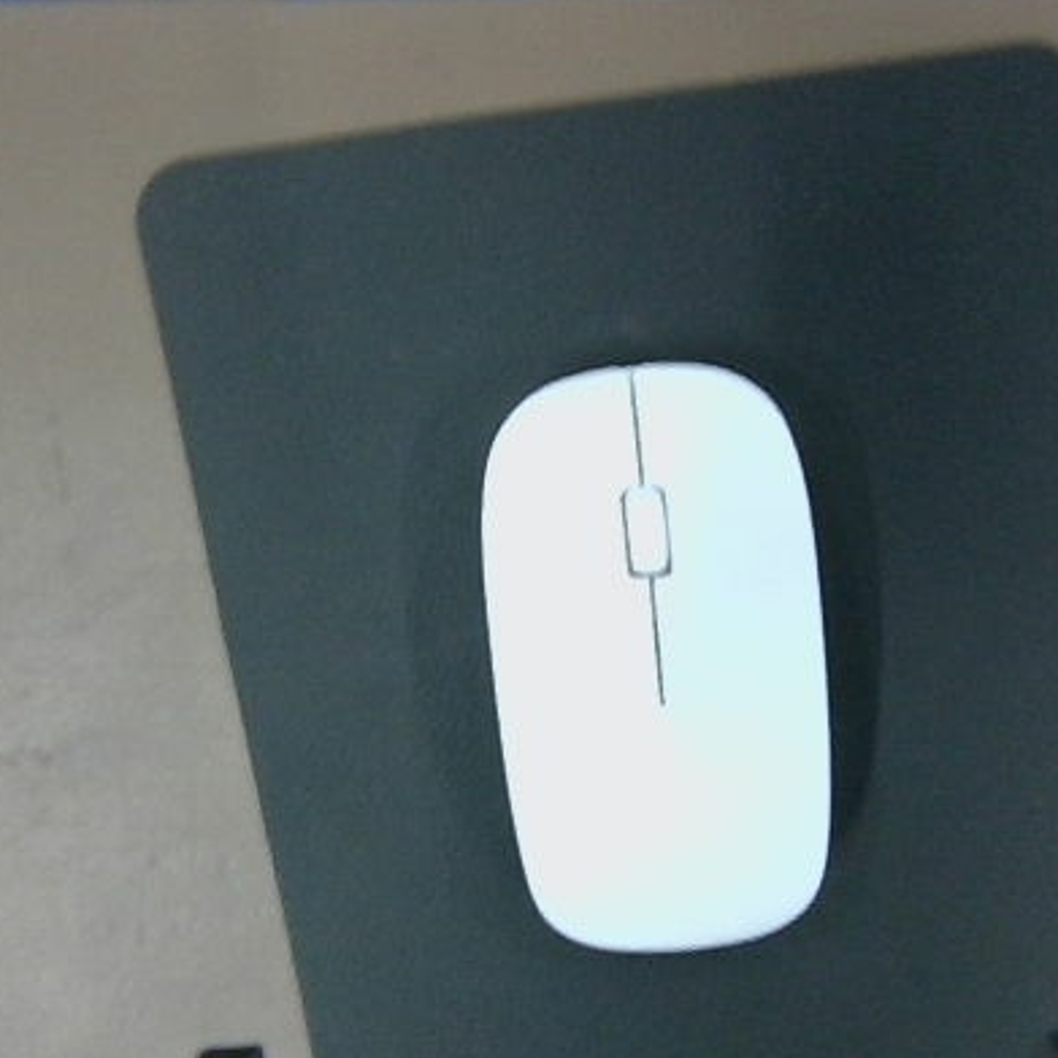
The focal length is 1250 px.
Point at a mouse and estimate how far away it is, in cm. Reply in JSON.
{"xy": [648, 520], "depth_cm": 21.9}
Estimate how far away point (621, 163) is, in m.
0.22
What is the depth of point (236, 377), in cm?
22.8
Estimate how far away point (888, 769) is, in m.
0.24
